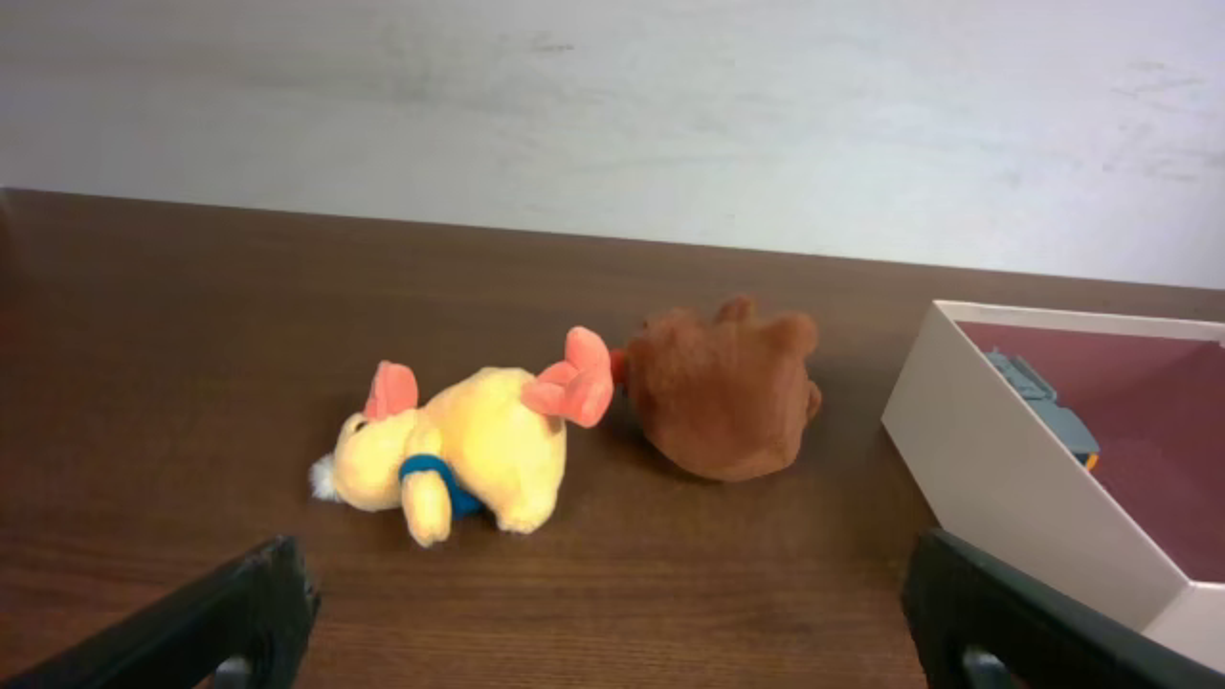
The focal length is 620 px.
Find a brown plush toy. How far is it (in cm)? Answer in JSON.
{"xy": [724, 395], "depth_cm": 32.5}
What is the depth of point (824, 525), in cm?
33.4
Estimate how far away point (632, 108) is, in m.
0.572
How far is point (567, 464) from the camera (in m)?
0.354
